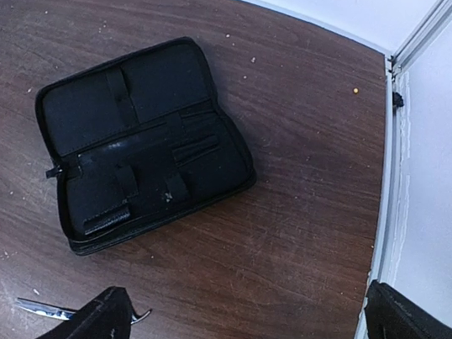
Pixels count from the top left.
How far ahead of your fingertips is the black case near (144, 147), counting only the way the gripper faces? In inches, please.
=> 8.9
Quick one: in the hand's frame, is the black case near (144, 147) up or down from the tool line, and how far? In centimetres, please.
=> 3.1 down
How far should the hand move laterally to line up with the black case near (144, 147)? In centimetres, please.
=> 11.4 to the left
